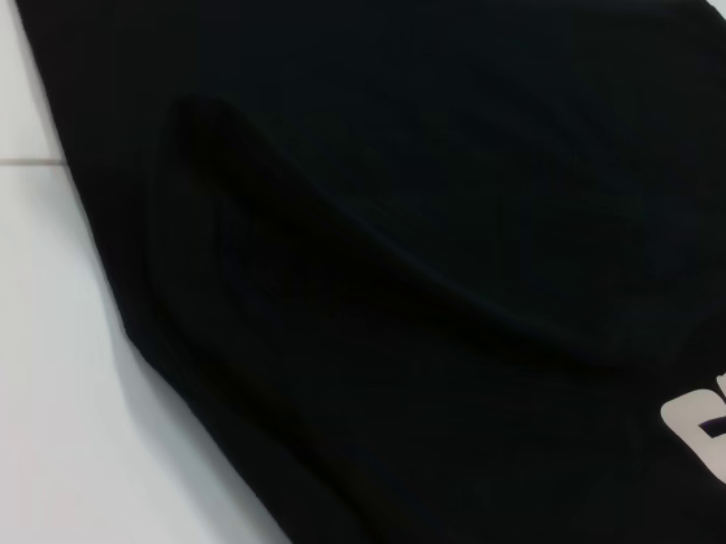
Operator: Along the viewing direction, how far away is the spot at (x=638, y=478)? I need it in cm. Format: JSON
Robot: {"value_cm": 26.4}
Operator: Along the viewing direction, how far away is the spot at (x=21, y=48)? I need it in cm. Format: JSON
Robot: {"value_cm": 32.1}
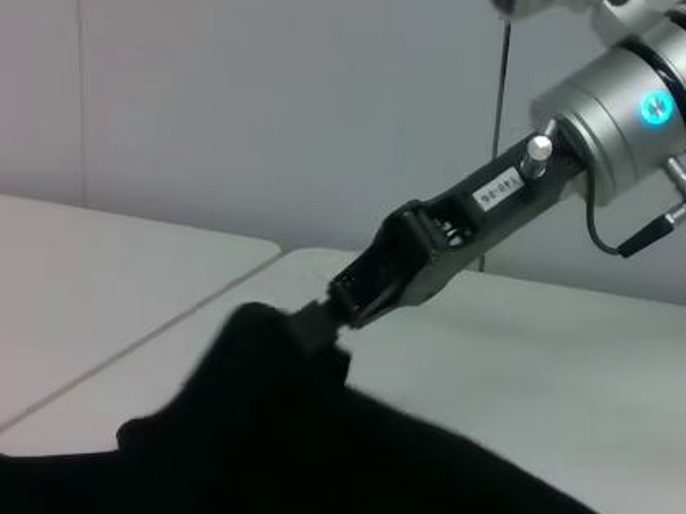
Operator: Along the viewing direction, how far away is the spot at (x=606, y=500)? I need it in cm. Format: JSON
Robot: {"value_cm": 47.3}
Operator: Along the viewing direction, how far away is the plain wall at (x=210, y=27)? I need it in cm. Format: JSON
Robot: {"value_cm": 83.1}
